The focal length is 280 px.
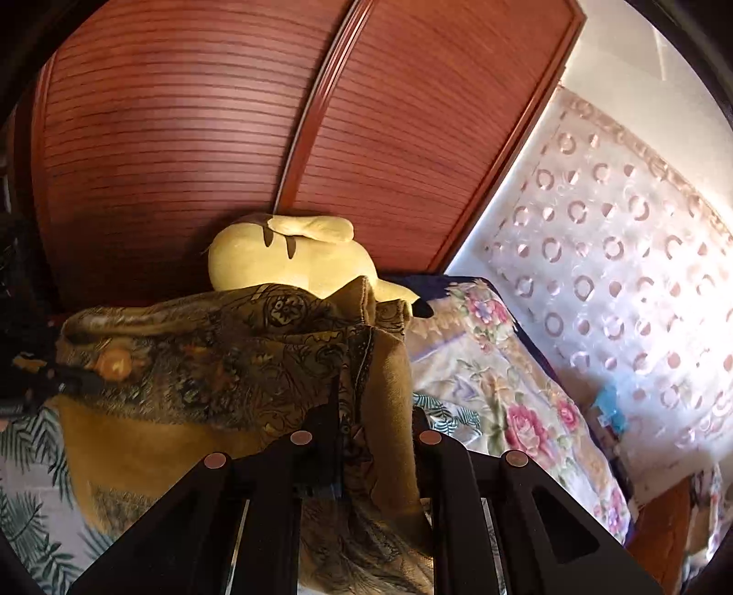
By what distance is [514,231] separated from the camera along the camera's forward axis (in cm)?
162.2

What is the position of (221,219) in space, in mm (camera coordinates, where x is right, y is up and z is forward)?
(-351, 227, 606)

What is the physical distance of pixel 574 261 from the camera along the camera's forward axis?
1.308 m

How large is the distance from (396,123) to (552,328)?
4.861 feet

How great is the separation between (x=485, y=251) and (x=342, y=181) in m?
1.474

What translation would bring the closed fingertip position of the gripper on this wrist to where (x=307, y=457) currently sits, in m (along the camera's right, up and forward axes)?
(-0.018, -0.006, -0.054)

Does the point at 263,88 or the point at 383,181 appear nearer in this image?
the point at 263,88

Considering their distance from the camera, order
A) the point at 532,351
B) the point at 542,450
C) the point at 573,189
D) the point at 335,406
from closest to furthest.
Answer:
the point at 335,406
the point at 542,450
the point at 532,351
the point at 573,189

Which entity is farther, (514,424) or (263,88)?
(514,424)

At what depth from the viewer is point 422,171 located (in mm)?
742

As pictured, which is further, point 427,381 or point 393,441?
point 427,381

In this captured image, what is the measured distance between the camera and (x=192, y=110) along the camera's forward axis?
1.237 feet

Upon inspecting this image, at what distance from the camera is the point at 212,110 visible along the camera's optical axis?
1.318ft

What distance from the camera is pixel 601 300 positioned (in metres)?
1.186

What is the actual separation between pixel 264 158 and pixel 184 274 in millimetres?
375

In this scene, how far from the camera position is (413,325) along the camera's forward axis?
0.786 m

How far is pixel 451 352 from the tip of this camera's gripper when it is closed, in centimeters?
72.9

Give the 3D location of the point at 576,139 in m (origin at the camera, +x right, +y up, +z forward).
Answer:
(1.281, 1.052, 1.121)

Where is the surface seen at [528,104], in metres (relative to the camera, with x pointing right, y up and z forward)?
(0.560, 0.713, 0.653)

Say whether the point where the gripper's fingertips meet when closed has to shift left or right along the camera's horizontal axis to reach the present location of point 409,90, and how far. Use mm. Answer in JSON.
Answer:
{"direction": "right", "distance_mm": 105}

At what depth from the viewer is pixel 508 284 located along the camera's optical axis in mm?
1700

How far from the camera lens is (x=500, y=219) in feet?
5.573

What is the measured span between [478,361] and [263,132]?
860mm

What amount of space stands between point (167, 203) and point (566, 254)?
6.049 feet

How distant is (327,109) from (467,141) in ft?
1.497

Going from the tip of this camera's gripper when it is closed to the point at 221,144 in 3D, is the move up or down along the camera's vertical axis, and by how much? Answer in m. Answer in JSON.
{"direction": "up", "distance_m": 0.394}

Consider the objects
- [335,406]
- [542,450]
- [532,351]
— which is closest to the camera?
[335,406]
